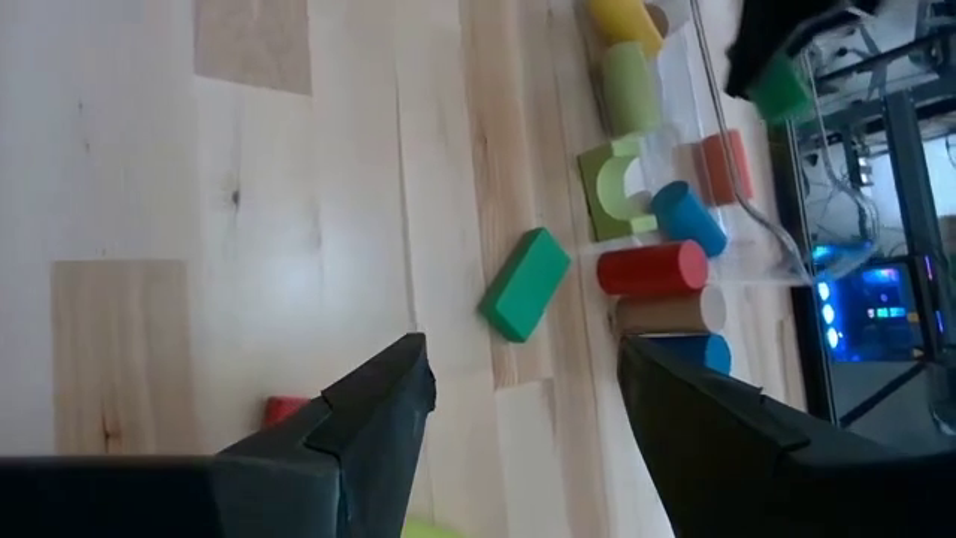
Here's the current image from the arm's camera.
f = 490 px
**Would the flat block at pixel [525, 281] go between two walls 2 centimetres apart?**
No

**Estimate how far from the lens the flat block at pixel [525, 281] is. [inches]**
10.3 inches.

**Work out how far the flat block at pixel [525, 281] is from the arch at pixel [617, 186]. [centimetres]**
About 11.1 centimetres.

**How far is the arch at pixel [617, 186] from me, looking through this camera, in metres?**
Roughly 0.324 metres from the viewpoint.

